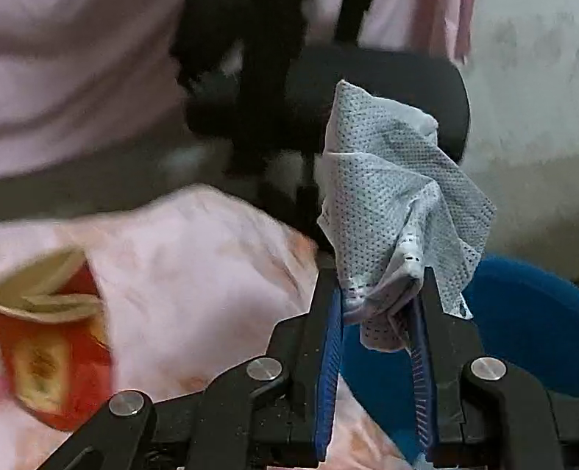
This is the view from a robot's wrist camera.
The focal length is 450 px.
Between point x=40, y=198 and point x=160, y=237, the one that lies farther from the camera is point x=40, y=198.
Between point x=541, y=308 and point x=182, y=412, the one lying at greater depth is point x=541, y=308.
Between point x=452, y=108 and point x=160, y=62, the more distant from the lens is point x=160, y=62.
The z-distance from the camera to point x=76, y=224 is 0.310 metres.
